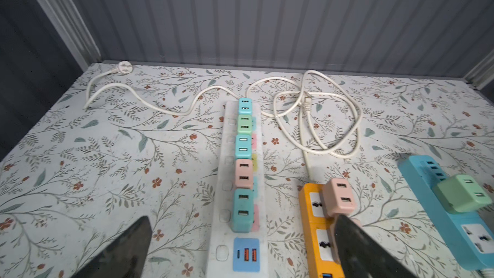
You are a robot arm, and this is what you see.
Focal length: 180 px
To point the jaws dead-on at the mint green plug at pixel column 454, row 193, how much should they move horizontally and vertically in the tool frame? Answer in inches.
Right 12.4 inches; down 4.9 inches.
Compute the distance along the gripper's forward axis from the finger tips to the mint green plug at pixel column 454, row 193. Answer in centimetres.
13.4 centimetres.
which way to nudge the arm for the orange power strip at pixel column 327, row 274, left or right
Right.
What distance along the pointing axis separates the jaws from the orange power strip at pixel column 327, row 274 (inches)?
2.4 inches.
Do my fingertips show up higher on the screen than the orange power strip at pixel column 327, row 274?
Yes.
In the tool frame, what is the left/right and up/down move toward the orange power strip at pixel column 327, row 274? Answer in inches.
Right 4.1 inches; down 6.8 inches.
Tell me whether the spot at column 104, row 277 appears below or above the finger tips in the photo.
Below.
